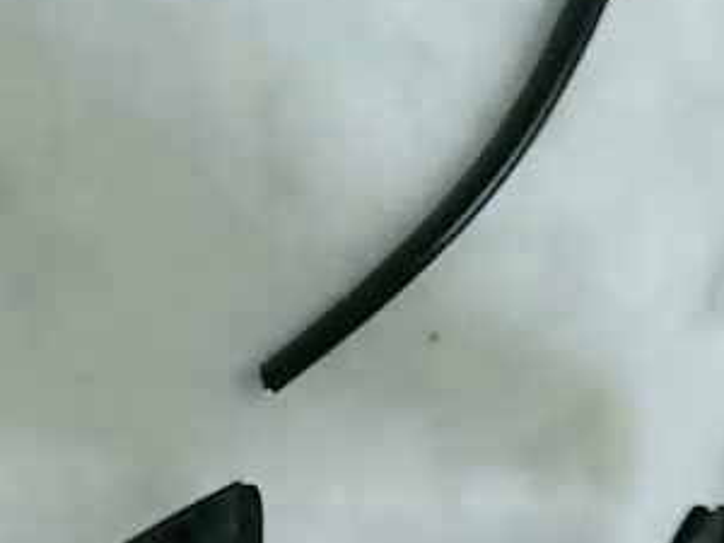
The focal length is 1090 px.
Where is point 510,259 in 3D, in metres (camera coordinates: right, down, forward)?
(0.017, -0.001, 0.126)

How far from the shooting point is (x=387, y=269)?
12.4 cm

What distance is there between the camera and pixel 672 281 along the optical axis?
0.414ft

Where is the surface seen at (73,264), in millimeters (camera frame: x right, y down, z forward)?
(-34, -1, 127)

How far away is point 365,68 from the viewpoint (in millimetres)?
122

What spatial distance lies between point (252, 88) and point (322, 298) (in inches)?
0.98

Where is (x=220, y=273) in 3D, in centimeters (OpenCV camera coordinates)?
(-1.6, 0.0, 12.7)

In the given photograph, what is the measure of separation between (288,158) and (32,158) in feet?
0.10

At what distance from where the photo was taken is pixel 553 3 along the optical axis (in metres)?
0.12

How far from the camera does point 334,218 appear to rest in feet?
0.41

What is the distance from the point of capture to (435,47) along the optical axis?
12.1 cm

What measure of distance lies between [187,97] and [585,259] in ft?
0.16

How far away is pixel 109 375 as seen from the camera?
0.13 m

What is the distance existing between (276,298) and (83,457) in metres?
0.03

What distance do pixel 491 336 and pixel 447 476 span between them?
0.02 meters

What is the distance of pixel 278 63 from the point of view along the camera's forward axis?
4.79 inches

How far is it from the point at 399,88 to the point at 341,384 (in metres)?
0.04

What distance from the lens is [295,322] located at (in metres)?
0.13
